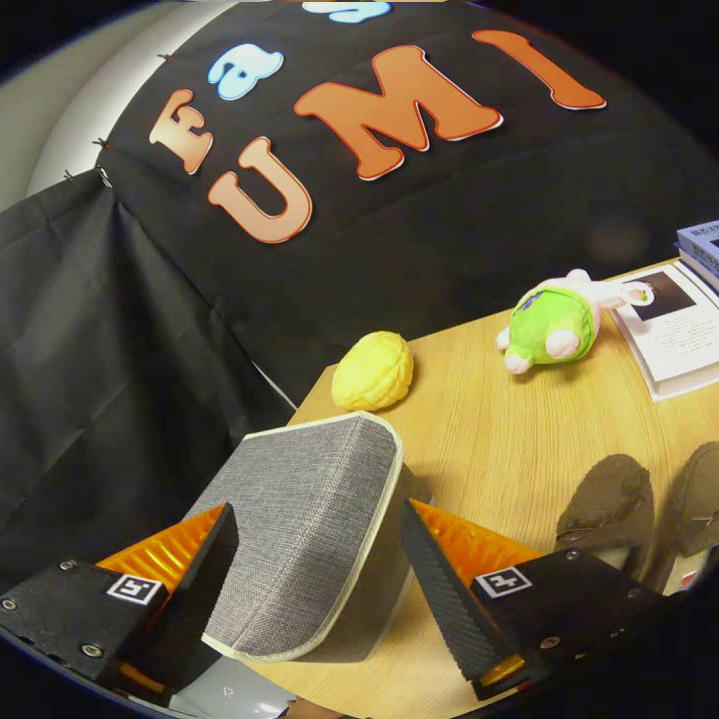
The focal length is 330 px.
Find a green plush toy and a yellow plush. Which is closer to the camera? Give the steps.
Green plush toy: pixel (554, 323), depth ≈ 32.2 cm
Yellow plush: pixel (372, 377), depth ≈ 54.6 cm
Comparison: 32.2 < 54.6
Answer: green plush toy
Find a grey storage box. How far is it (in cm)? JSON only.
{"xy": [315, 480], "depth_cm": 24.0}
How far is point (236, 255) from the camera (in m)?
0.93
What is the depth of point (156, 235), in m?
1.02
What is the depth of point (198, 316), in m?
1.01
